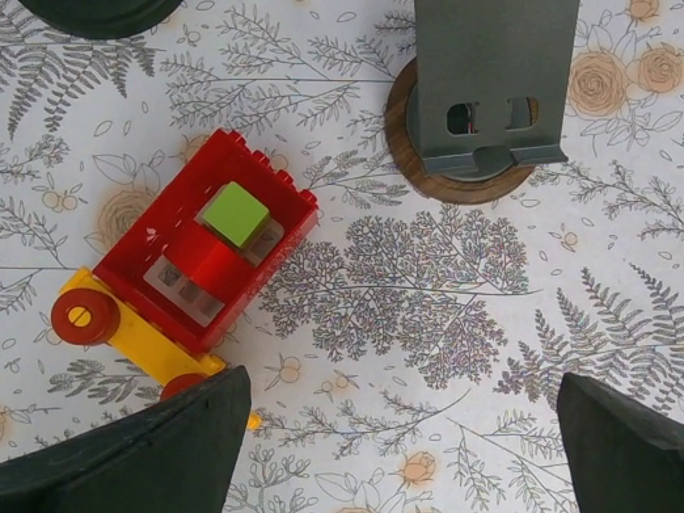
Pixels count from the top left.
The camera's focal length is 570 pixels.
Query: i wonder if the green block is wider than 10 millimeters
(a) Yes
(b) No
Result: a
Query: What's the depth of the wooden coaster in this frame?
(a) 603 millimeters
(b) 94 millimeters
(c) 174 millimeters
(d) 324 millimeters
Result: d
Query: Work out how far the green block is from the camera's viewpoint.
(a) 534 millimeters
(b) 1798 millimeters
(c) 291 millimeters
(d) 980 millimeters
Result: c
